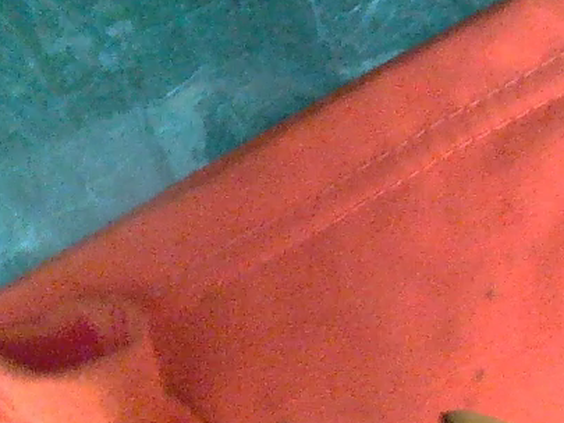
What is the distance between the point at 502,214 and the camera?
0.102 m

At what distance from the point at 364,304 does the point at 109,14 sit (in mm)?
69

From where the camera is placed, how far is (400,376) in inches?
4.20

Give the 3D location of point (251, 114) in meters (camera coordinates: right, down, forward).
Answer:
(-0.005, -0.017, 0.100)

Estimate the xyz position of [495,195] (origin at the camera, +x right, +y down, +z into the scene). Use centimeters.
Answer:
(4.1, -0.3, 10.2)

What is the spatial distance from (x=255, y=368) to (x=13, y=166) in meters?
0.057

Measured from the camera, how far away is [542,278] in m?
0.104

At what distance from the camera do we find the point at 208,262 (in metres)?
0.102

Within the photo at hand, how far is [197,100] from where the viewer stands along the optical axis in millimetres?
100

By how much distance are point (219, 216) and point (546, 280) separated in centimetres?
6.5

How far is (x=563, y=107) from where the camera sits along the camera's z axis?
3.92 inches

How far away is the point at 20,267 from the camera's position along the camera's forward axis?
0.342ft

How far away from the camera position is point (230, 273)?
103mm

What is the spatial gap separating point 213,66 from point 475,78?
0.047m

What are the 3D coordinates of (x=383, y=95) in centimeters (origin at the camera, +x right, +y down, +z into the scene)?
(1.9, -2.1, 10.0)

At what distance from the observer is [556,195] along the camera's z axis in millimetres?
102

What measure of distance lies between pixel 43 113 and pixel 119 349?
0.142 feet
